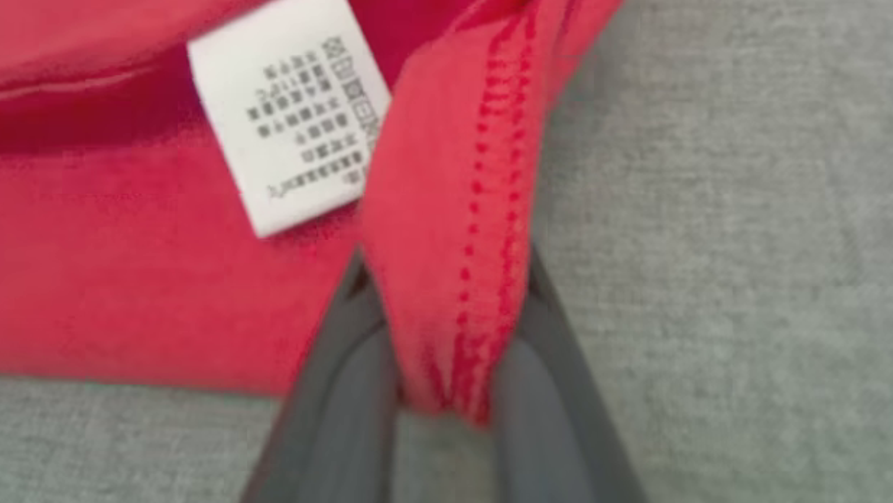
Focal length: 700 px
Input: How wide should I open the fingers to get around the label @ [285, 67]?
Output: Something like 2.5 cm.
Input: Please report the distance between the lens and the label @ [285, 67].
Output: The camera is 10.0 cm from the label @ [285, 67].
